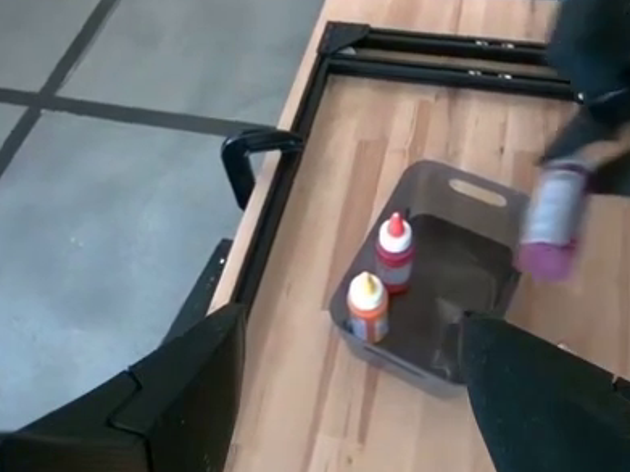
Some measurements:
| fingertip distance (the tub near <482, 295>) | 449 mm |
| fingertips → the orange-capped bottle near <364, 308> | 346 mm |
